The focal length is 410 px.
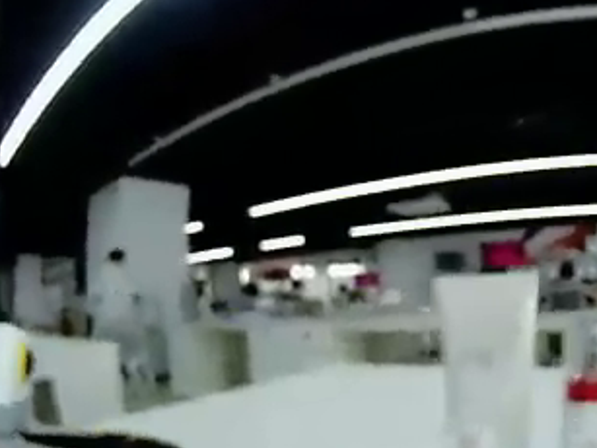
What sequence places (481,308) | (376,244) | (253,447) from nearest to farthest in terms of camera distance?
(481,308), (253,447), (376,244)

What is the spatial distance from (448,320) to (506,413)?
6.3cm

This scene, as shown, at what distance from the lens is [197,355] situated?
3346 mm

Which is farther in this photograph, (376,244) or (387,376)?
(376,244)

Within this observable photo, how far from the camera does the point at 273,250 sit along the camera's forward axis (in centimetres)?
498.1

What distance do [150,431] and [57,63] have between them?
2.730 meters

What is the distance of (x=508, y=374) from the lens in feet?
0.620

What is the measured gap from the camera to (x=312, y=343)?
9.110 ft

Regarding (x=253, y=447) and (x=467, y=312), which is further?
(x=253, y=447)

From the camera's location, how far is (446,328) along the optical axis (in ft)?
0.716

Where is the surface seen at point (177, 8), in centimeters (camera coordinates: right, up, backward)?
(-86.3, 150.9, -250.1)

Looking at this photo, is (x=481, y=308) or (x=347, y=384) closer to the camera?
(x=481, y=308)

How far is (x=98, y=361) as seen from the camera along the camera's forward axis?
1.942m

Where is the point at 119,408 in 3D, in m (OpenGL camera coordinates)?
(-0.986, -0.908, -1.891)

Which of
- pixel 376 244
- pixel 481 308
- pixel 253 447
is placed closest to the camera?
pixel 481 308

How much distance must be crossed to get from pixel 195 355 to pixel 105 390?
58.83 inches

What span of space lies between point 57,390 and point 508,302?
2.193 metres

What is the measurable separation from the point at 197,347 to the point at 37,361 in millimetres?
1724

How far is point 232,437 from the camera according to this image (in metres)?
0.513

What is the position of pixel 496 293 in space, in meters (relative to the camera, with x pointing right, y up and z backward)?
(0.109, -0.036, -0.207)

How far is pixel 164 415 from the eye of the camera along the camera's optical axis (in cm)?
63.2

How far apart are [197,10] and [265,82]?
35.20 inches

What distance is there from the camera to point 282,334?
294.0 cm
